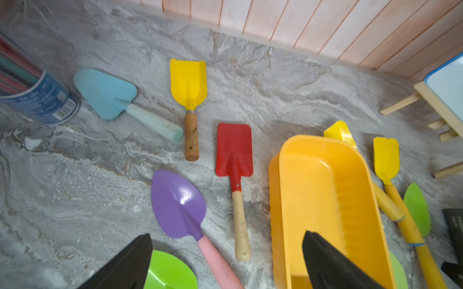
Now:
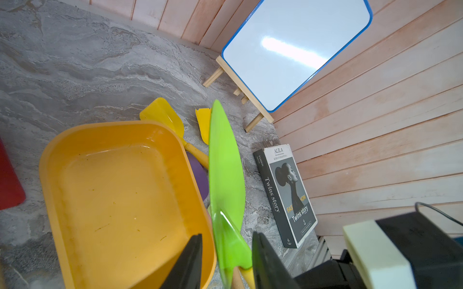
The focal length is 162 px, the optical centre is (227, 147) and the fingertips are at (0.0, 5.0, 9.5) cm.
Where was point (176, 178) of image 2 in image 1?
[348, 200]
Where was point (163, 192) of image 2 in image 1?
[330, 208]
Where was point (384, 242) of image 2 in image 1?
out of view
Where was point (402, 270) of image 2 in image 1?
out of view
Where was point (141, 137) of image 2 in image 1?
[322, 153]
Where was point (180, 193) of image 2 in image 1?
[349, 217]
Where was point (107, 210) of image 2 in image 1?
[289, 202]
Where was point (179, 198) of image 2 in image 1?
[347, 221]
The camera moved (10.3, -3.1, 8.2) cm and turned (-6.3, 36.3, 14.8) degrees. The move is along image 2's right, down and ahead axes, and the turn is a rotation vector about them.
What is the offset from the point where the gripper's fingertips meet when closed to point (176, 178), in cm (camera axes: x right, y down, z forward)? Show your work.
In image 1: (348, 200)
Lens distortion: small
With the camera's turn undone = (348, 200) rotated by (6.3, -36.3, -14.8) degrees = (233, 158)
Disparity in x = 233 - 176 = 57 px
Pixels from centre = 233 - 227 = 6 px
Depth = (focal length · move right - pixels from centre · move ahead) / disparity = (162 · 10.3 - 6 · 8.2) / 57 = (1668.6 - 49.2) / 57 = 1619.4 / 57 = 28.4 cm
Right of the camera ≈ -8.8 cm
Down from the camera ≈ 5.1 cm
From the fingertips = (right, down, depth) - fingertips = (-8.8, 5.1, 28.4) - (0.0, 5.0, 9.5) = (-8.8, 0.1, 18.9) cm
Would the fingertips close on that exact spot? no
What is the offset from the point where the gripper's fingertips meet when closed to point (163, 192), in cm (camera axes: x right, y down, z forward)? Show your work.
In image 1: (330, 208)
Lens distortion: small
With the camera's turn undone = (330, 208) rotated by (6.3, -36.3, -14.8) degrees = (223, 169)
Disparity in x = 223 - 163 = 60 px
Pixels from centre = 223 - 227 = -4 px
Depth = (focal length · move right - pixels from centre · move ahead) / disparity = (162 · 10.3 - (-4) · 8.2) / 60 = (1668.6 - (-32.8)) / 60 = 1701.4 / 60 = 28.4 cm
Right of the camera ≈ -11.1 cm
Down from the camera ≈ 7.4 cm
From the fingertips = (right, down, depth) - fingertips = (-11.1, 7.4, 28.4) - (0.0, 5.0, 9.5) = (-11.1, 2.4, 18.9) cm
Would the fingertips close on that exact spot? no
